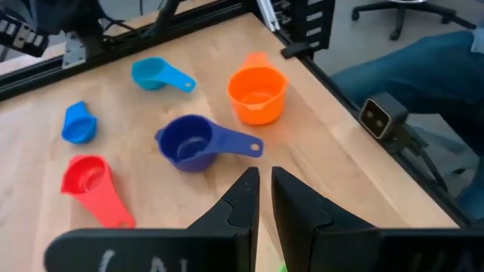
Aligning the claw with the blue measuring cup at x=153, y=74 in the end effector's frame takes 7.1 inches left and 0.5 inches up.
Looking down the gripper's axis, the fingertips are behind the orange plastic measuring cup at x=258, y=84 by 12.0 inches.
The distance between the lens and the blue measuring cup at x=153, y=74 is 18.0 inches.
